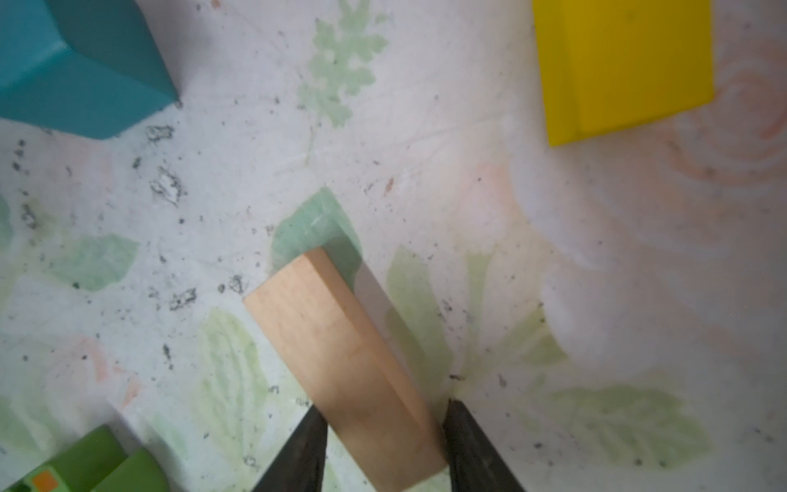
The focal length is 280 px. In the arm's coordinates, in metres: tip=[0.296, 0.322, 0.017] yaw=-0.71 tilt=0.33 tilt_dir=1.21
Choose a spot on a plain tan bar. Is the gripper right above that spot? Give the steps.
Plain tan bar: pixel (340, 361)
Spot straight below the gripper: (382, 418)
Offset right in the image ≈ -0.011 m
Offset up in the image ≈ 0.025 m
Image right, in the arm's axes = (cos(yaw), sin(yaw)) = (cos(-0.71), sin(-0.71)) = (0.758, -0.652)
Image up, in the arm's axes = (-sin(yaw), cos(yaw)) = (0.652, 0.758)
Move = offset right × image right + offset up × image up = -0.011 × (0.758, -0.652) + 0.025 × (0.652, 0.758) = (0.008, 0.026) m
Target = tip + move = (0.296, 0.322) + (0.008, 0.026) = (0.304, 0.348) m
Distance to move = √(0.008² + 0.026²) = 0.027 m
Lined up (within 0.02 m)? 0.027 ≥ 0.02, so no
